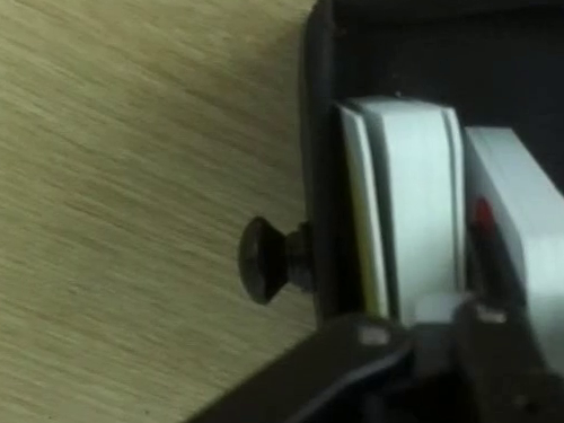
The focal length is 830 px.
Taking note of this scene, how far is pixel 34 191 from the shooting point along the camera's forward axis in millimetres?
262

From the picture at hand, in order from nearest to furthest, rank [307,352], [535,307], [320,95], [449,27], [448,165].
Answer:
[307,352], [535,307], [448,165], [320,95], [449,27]

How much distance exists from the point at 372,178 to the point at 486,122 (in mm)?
91

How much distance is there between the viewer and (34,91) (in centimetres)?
25.6

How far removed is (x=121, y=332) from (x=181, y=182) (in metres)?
0.05

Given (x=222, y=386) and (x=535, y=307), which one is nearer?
(x=535, y=307)

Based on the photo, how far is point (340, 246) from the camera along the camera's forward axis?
0.18 meters

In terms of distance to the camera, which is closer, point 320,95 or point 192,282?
point 320,95

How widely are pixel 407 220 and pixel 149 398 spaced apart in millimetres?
141

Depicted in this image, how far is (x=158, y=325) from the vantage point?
0.27m

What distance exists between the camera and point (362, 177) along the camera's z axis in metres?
0.17

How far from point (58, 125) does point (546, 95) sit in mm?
147

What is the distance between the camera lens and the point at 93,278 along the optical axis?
0.27 m

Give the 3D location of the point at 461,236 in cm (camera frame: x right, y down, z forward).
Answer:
(3.6, 0.5, 16.3)

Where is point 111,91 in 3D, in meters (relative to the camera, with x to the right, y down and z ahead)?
(-0.050, -0.036, 0.255)

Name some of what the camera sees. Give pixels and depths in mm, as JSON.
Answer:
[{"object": "knob", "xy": [263, 262], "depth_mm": 219}, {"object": "white-and-yellow book", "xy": [423, 201], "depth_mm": 161}]

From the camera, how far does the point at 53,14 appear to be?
9.92 inches

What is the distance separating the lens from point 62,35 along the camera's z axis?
0.25 m
